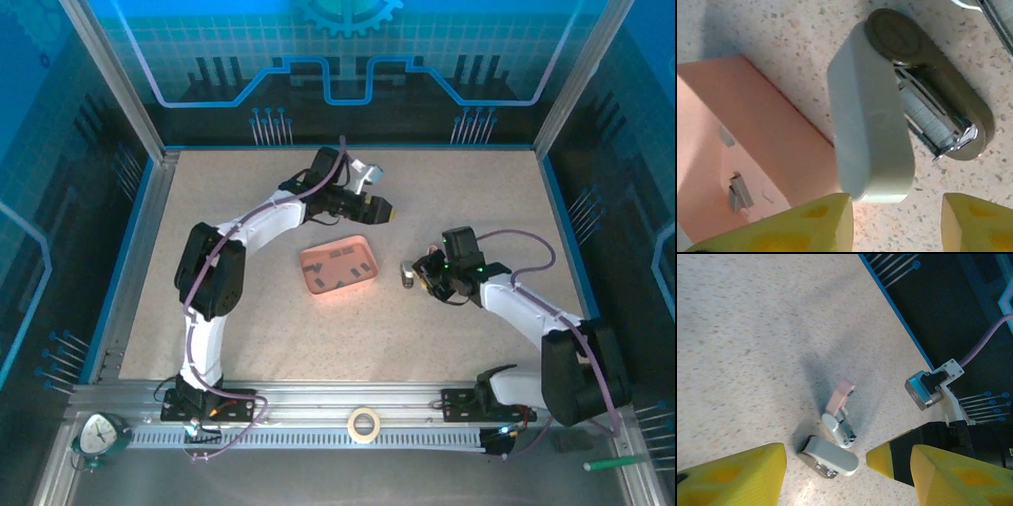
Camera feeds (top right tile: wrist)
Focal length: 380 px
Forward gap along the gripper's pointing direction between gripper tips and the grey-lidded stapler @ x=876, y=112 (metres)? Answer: 0.031
